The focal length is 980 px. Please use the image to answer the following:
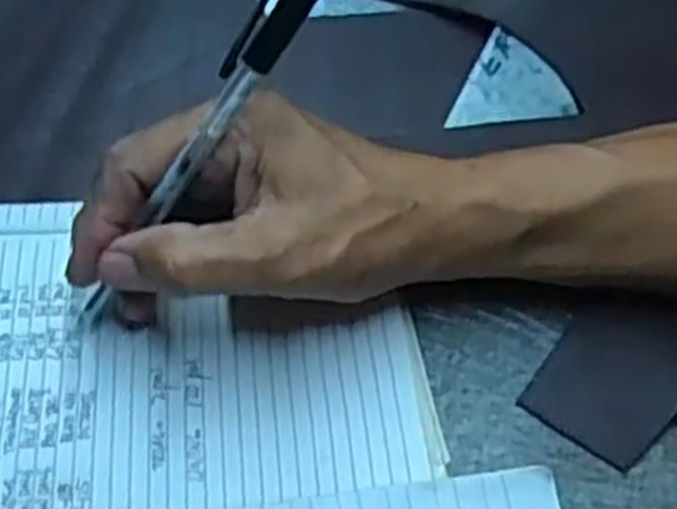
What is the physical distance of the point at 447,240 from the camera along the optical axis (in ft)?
1.096

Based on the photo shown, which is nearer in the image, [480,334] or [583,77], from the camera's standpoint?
[480,334]

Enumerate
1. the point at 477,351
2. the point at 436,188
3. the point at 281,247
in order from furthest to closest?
the point at 477,351 > the point at 436,188 > the point at 281,247

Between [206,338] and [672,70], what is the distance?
0.786 feet

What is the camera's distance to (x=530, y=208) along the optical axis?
337 mm

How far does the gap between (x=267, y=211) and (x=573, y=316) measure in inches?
5.40

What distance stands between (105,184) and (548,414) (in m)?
0.176

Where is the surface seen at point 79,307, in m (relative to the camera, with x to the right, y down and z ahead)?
(-0.094, 0.019, 0.349)

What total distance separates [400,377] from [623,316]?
9.1cm

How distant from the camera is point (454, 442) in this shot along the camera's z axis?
0.350 m

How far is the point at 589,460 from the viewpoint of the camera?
0.352 m

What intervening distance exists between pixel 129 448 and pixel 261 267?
0.078 metres

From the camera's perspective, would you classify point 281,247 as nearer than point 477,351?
Yes

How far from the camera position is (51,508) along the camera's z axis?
1.010 feet

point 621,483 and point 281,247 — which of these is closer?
point 281,247

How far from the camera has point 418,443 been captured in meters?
0.339

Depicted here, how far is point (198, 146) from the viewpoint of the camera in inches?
11.98

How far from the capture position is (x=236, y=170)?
31.5 centimetres

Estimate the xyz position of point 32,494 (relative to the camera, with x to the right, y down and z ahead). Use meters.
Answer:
(-0.098, 0.077, 0.310)

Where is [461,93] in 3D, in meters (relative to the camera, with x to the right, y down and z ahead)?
(0.054, -0.072, 0.439)

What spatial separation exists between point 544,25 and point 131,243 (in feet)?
0.781

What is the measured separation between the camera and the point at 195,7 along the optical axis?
1.533 feet

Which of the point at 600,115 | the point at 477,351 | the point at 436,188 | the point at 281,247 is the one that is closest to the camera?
the point at 281,247
